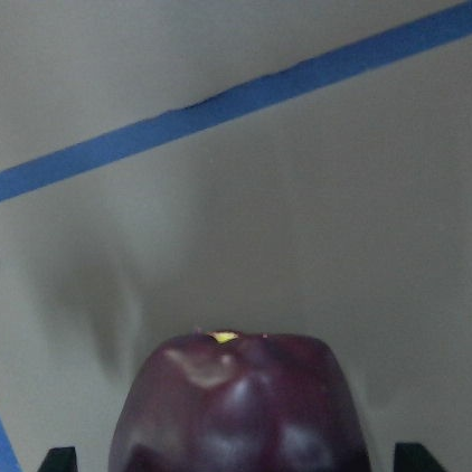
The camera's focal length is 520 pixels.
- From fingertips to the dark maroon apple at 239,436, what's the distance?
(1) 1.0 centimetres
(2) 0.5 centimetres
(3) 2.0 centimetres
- (3)
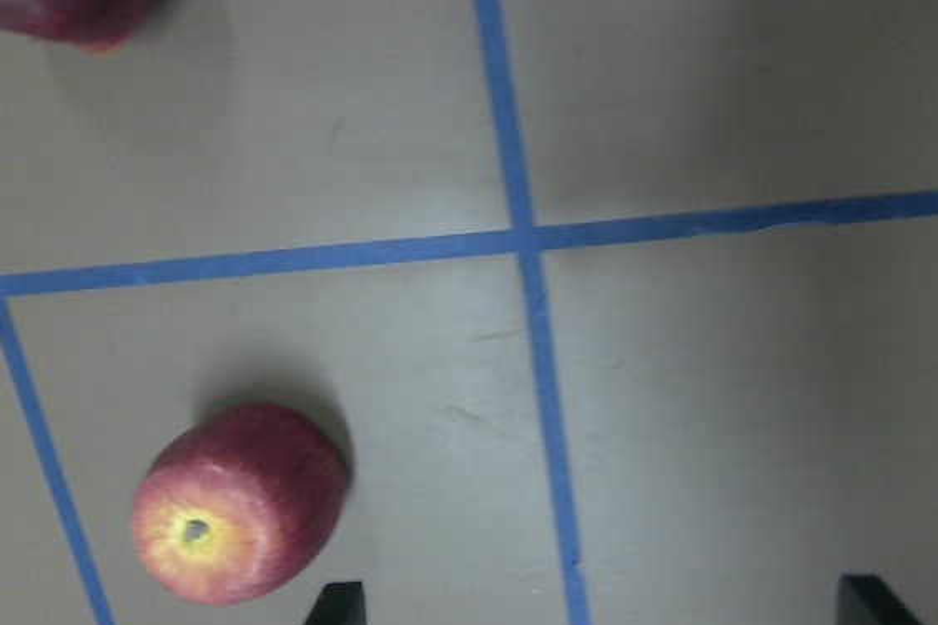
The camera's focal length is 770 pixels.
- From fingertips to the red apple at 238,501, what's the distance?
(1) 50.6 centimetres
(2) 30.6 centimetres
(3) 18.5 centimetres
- (3)
